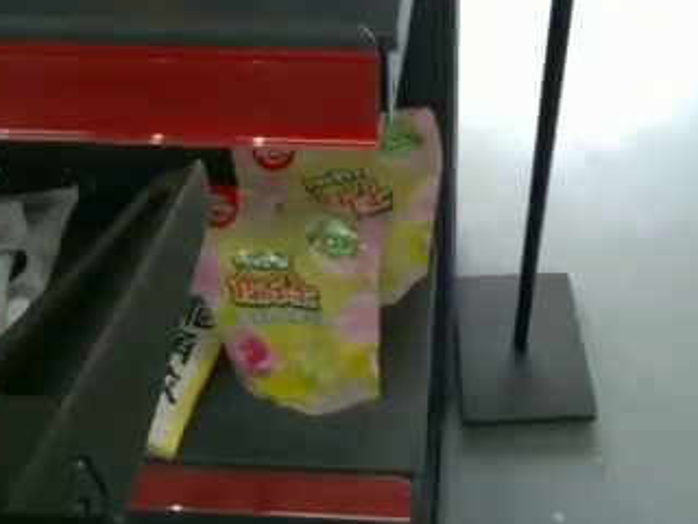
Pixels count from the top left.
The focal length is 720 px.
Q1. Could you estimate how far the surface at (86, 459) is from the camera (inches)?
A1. Roughly 3.4 in from the viewpoint.

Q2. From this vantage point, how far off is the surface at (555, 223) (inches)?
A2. Estimated at 55.0 in.

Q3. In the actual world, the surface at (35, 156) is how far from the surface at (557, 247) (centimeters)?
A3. Just about 92.9 cm.

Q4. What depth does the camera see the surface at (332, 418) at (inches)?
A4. Roughly 25.3 in from the viewpoint.

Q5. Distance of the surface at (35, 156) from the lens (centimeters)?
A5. About 81.5 cm.

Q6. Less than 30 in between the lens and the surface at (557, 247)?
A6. No

